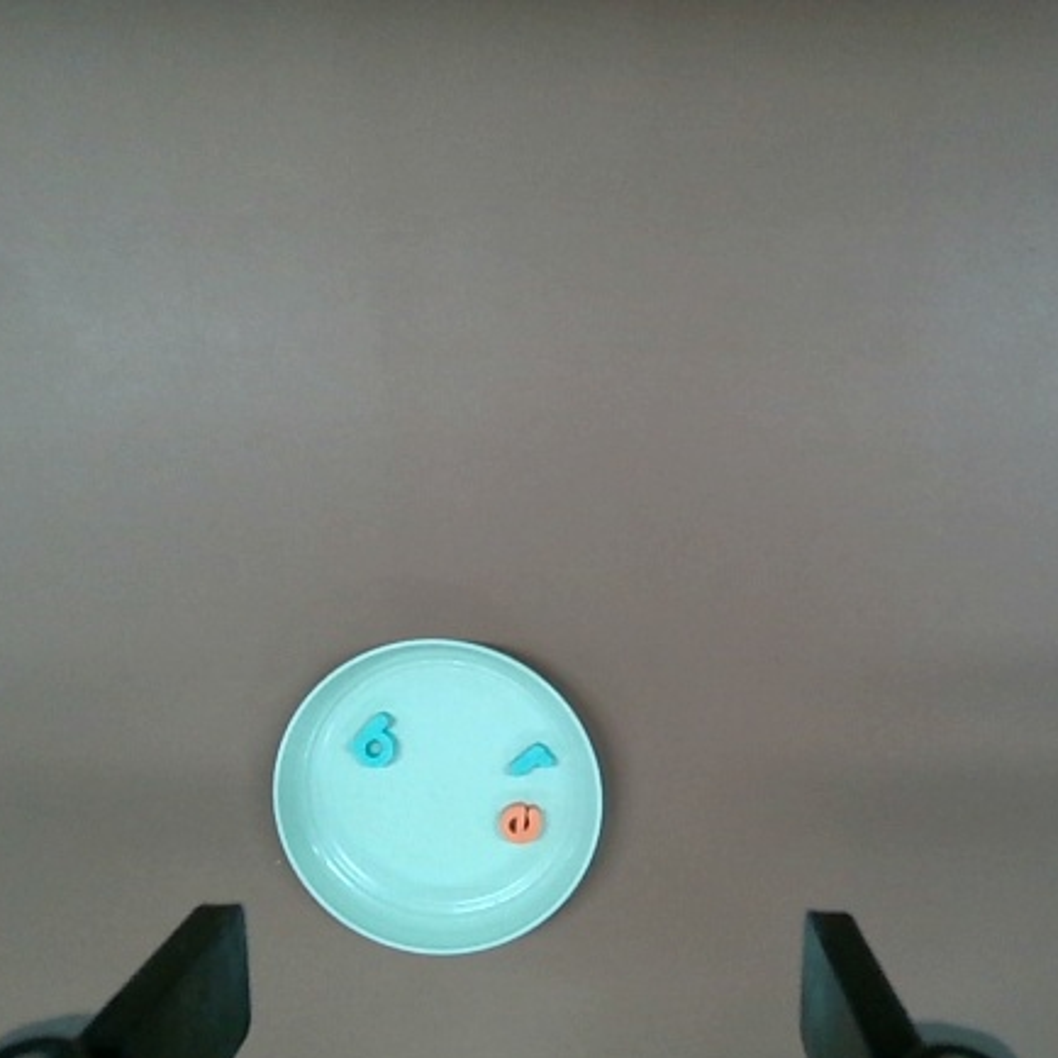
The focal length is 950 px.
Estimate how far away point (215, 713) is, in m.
0.586
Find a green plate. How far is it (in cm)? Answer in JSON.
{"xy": [420, 856], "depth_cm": 59.2}
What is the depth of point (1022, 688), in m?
0.573
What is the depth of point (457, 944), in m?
0.581
